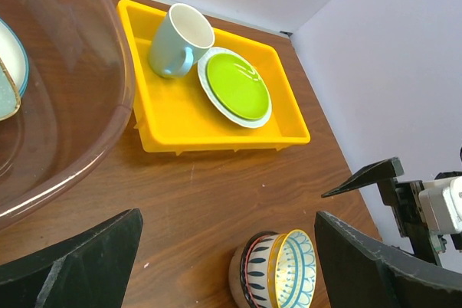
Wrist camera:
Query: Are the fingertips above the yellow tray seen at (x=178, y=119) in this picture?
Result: no
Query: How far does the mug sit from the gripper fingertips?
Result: 41.3 cm
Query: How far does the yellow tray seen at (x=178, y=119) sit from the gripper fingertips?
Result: 38.7 cm
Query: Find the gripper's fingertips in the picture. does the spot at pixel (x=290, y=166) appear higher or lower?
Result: higher
